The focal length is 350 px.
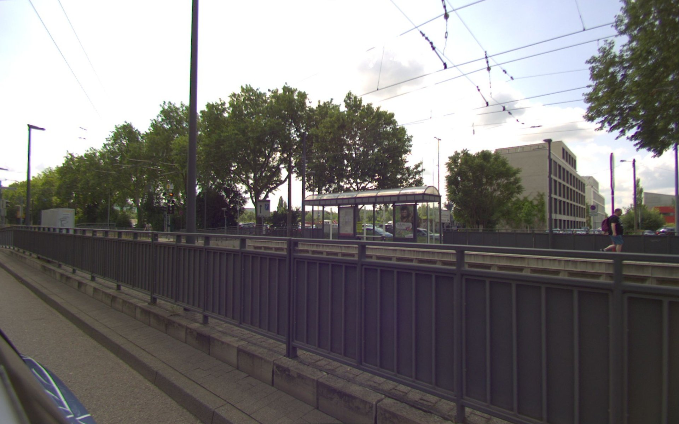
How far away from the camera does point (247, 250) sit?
2154 cm

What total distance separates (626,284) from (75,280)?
1347 cm

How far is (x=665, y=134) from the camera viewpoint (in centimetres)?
1724

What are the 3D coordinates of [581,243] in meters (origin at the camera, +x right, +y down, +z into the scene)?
(9.75, 1.24, 13.92)

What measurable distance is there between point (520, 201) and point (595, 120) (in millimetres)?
42951

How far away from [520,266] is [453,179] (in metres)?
27.1

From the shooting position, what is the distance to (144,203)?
2695 inches

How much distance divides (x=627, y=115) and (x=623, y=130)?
5.89 ft

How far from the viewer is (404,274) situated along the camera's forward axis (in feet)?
42.8

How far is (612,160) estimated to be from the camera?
12.9 metres

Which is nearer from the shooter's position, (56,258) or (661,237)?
(56,258)

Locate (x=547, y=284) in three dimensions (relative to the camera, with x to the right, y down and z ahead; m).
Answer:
(6.18, 2.08, 10.22)

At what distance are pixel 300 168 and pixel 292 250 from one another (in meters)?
24.3

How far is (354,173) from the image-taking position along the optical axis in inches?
1247

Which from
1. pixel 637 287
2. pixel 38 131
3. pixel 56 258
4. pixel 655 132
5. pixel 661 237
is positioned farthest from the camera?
pixel 655 132

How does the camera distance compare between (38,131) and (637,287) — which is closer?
(637,287)

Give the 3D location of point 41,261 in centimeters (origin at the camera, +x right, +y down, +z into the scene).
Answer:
(-855, 145, 1032)

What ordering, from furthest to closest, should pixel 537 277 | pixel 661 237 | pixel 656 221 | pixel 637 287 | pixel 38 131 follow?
pixel 656 221, pixel 38 131, pixel 661 237, pixel 537 277, pixel 637 287

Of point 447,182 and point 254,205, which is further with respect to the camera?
point 254,205

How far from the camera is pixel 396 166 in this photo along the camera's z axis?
30.8m

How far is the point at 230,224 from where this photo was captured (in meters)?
48.9

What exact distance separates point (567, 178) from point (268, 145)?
70620 millimetres

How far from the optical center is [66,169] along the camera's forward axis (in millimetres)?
78211
